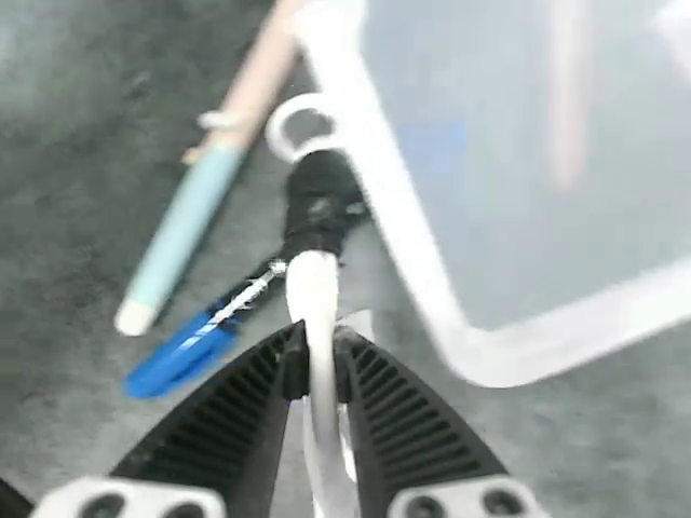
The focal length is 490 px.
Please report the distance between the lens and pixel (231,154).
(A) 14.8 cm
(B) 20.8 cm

(A)

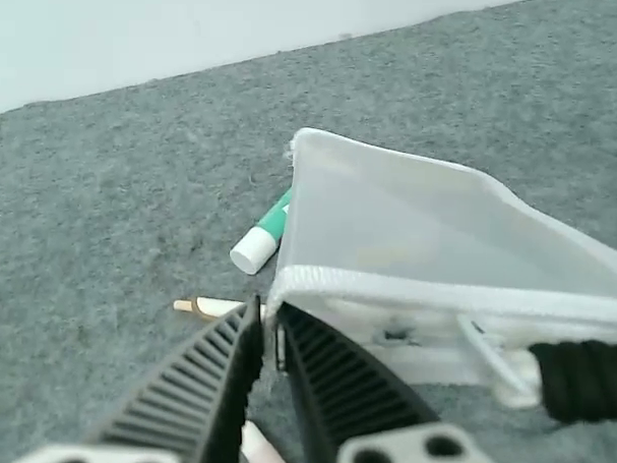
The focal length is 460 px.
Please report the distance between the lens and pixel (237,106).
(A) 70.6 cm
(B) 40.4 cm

(B)

